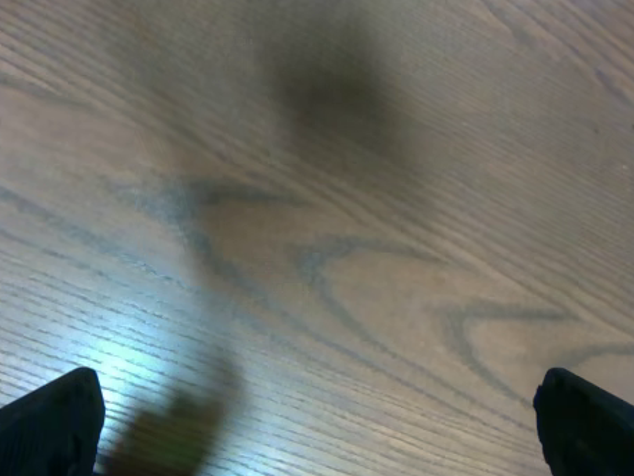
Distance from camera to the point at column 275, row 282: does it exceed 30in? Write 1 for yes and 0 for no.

0

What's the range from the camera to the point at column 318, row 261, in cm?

28.9

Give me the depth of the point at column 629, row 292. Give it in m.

0.345

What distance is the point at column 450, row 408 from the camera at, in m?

0.305

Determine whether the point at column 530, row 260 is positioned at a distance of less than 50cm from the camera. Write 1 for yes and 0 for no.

1

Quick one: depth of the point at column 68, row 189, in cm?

25.6

